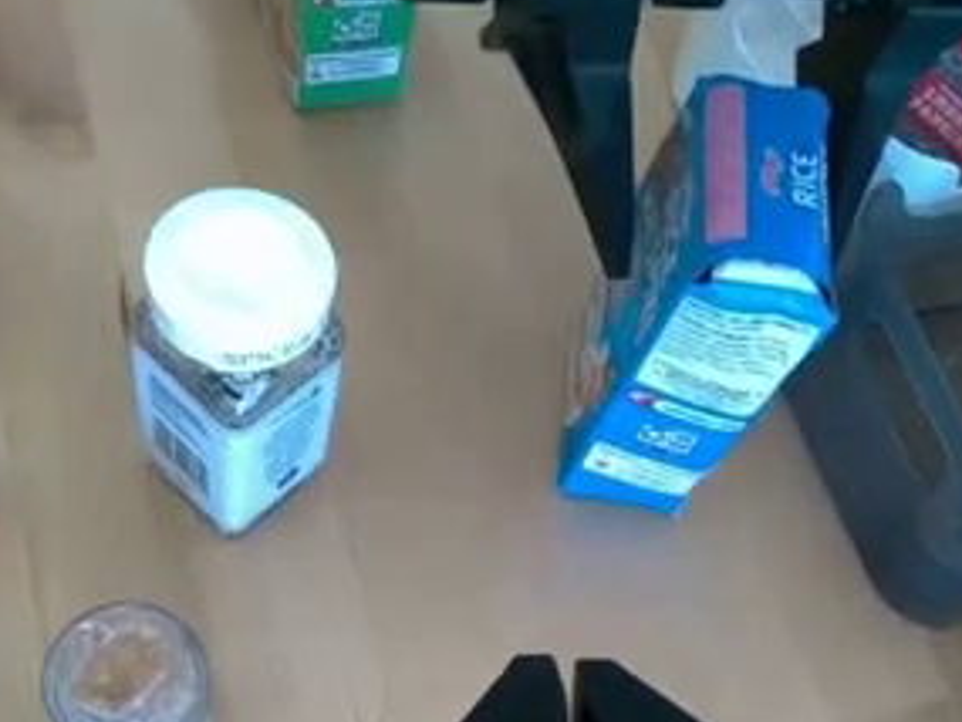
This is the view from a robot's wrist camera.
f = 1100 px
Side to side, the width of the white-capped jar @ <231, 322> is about 52 mm.
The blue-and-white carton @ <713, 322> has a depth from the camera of 280 mm.
